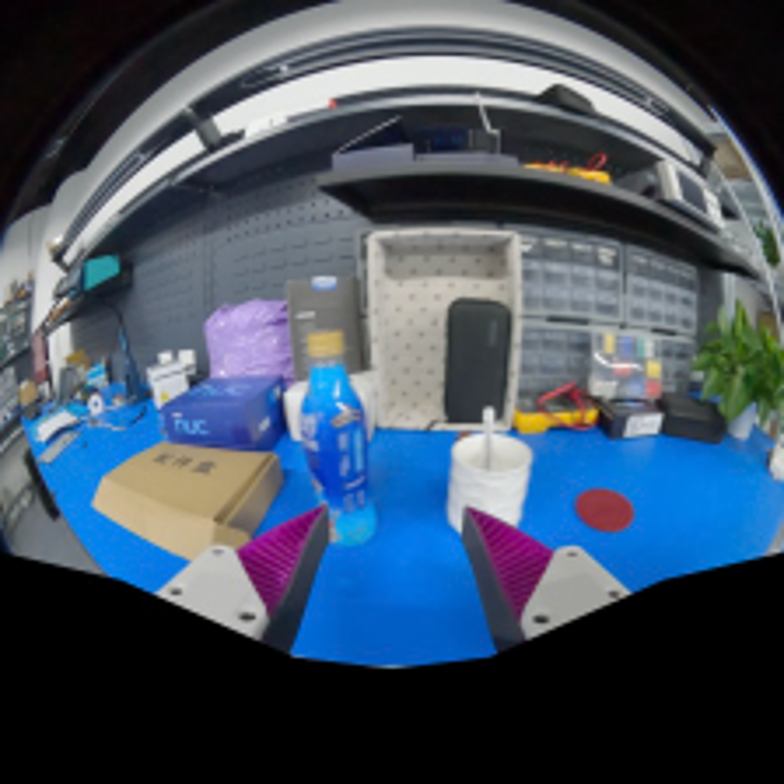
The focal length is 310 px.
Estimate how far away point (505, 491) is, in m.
0.264
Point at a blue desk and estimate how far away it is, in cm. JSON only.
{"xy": [404, 589], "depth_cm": 23.6}
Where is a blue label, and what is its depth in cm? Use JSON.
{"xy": [337, 453], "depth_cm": 25.5}
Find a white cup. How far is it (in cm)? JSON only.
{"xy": [491, 477], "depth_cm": 25.9}
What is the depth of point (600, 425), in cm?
50.6
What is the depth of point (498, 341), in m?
0.481
